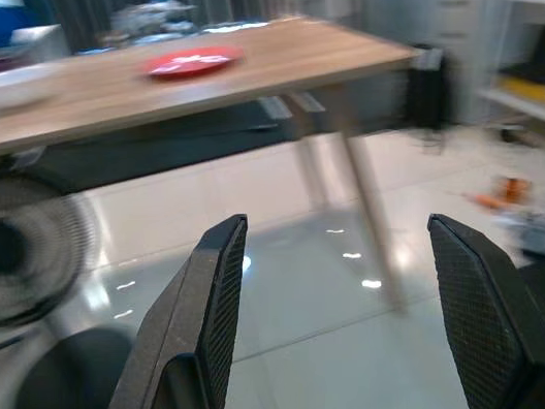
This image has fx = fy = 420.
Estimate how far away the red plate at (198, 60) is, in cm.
87.9
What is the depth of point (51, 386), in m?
0.943
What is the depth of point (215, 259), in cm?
8.4
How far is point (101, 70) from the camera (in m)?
0.906
